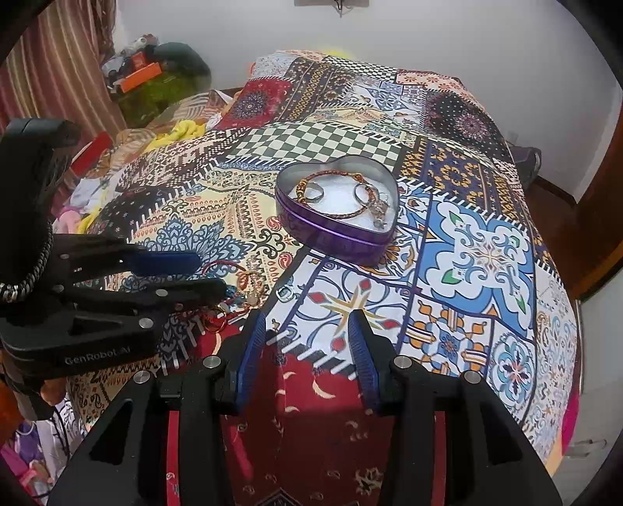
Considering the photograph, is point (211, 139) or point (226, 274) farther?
point (211, 139)

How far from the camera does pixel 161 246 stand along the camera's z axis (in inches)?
7.70

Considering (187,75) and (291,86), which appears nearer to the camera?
(291,86)

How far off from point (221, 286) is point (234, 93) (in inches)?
40.35

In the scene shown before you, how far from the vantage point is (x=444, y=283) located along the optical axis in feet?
0.519

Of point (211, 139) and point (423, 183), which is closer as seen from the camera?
point (423, 183)

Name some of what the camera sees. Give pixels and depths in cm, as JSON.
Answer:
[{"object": "heart-shaped tin", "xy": [339, 234], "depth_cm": 15.8}]

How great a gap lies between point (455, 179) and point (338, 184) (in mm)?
167

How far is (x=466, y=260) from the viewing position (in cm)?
16.9

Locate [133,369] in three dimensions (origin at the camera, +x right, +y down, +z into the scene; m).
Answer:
(-0.115, 0.076, 0.120)

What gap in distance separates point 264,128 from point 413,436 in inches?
13.73

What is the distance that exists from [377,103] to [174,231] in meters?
0.535

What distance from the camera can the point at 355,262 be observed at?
0.173 m

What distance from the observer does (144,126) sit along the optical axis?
123.7cm

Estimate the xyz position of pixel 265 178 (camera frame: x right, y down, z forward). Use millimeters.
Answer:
(-38, -78, 229)

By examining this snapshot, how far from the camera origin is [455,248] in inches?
7.03

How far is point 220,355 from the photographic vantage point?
0.081 metres

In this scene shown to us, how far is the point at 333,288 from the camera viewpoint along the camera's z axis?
0.154 meters
